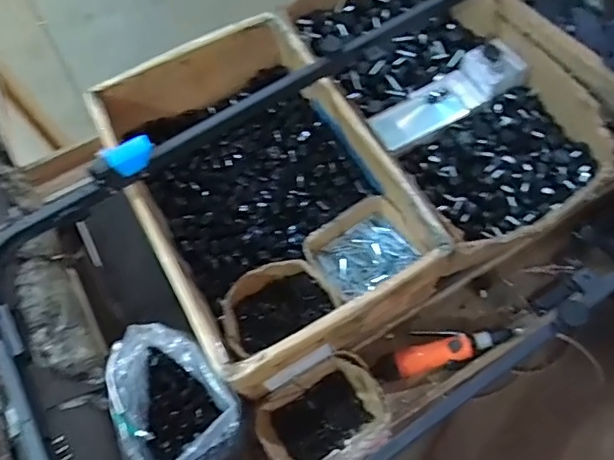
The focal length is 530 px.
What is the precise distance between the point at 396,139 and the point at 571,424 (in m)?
0.84

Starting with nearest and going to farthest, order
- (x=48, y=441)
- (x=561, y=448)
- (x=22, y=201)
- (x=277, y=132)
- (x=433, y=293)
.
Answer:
(x=48, y=441) < (x=22, y=201) < (x=433, y=293) < (x=277, y=132) < (x=561, y=448)

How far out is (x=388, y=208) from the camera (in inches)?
33.28

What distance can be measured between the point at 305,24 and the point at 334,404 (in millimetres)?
680

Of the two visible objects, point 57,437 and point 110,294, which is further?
point 110,294

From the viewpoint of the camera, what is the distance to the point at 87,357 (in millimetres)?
686

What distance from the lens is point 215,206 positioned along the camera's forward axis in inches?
35.06

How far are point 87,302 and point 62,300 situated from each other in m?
0.23

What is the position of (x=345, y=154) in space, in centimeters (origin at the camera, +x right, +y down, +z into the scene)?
(6.5, -12.8, 89.2)

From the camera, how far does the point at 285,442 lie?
31.21 inches

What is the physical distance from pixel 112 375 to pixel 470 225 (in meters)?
0.57

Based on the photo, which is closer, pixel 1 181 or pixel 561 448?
pixel 1 181

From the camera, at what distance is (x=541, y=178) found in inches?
33.37

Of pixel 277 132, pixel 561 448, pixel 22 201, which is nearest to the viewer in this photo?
pixel 22 201

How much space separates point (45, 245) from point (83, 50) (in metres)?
1.76

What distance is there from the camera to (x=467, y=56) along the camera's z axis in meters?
0.95

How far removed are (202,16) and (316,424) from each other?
1615 mm

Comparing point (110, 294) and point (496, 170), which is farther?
point (110, 294)

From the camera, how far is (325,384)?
81.6 centimetres

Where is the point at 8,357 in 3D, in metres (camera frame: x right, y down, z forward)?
(-0.344, 0.147, 0.638)

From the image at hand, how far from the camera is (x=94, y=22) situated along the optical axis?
2.16 m

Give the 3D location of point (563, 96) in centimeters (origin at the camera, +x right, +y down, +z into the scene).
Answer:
(42.7, -22.3, 86.2)

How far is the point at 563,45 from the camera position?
0.84m
